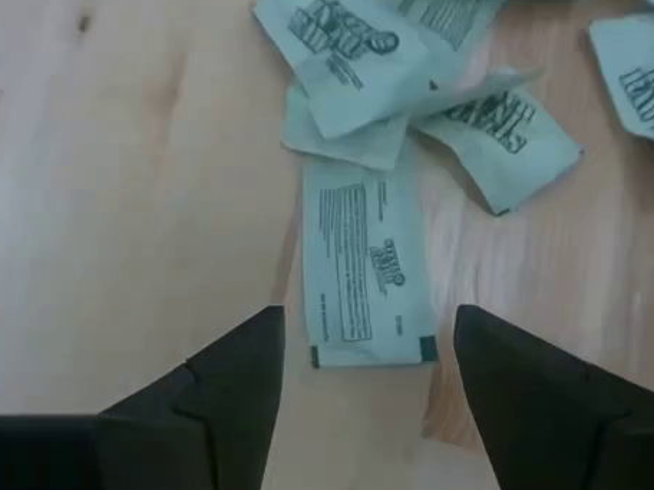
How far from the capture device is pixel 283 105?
0.447 feet

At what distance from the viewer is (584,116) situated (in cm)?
13.4

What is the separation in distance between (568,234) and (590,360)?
0.114ft

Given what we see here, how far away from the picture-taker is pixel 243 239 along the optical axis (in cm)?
13.1

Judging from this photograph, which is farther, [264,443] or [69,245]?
[69,245]

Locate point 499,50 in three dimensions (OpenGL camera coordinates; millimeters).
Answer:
(51, 58, -137)

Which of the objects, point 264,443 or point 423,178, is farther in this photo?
point 423,178

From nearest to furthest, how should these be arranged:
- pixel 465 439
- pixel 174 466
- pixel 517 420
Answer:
pixel 174 466 < pixel 517 420 < pixel 465 439

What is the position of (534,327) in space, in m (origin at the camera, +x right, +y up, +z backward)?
(0.056, -0.022, -0.126)

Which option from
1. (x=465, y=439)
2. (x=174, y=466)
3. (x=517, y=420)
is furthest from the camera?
(x=465, y=439)

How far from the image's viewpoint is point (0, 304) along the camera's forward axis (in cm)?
13.0

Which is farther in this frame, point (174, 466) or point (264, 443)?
point (264, 443)

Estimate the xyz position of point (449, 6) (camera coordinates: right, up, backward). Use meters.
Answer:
(0.036, 0.071, -0.137)

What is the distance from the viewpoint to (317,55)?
13.2 centimetres

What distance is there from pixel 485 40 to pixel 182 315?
11.8 centimetres

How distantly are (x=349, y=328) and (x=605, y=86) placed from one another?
0.337ft

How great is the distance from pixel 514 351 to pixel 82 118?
0.431 feet

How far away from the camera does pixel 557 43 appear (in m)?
0.137

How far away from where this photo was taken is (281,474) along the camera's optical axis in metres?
0.123

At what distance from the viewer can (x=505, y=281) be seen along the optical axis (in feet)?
0.421

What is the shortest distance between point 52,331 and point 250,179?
0.228 feet

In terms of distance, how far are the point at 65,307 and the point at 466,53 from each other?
0.445 feet

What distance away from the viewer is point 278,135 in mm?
135
